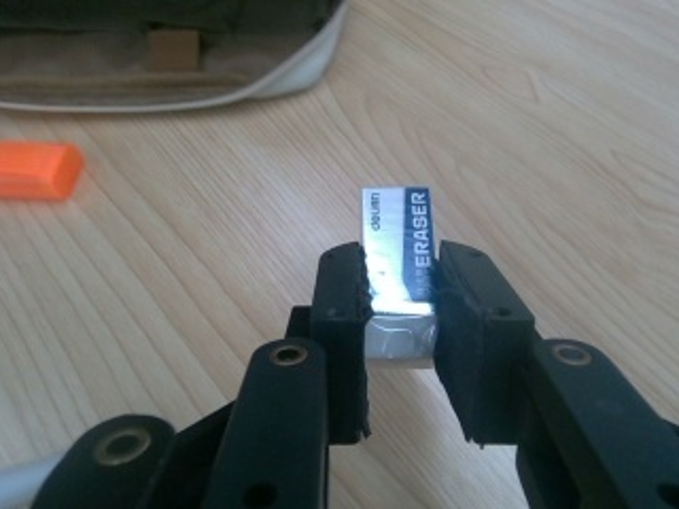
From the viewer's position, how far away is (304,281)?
0.167 meters

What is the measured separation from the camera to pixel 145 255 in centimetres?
17.8

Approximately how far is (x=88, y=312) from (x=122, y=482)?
0.445ft

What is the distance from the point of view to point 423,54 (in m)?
0.216

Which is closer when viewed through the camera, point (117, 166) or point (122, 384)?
point (122, 384)

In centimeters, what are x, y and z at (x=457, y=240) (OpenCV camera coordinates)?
(4.4, -0.5, 16.8)

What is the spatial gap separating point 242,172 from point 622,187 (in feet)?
0.494

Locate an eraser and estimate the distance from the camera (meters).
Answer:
(399, 249), 0.090 meters

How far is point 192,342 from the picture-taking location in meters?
0.160

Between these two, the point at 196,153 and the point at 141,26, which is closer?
the point at 196,153

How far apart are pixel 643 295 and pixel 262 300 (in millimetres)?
131

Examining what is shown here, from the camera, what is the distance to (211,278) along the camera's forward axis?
0.561ft

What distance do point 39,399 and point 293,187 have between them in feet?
0.376

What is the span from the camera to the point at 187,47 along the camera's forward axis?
8.19 inches

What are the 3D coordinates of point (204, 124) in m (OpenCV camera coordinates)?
(-0.060, -0.058, 0.208)

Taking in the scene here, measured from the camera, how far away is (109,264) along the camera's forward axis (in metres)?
0.178

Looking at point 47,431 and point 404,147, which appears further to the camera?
point 404,147

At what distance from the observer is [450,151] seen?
18.8 centimetres
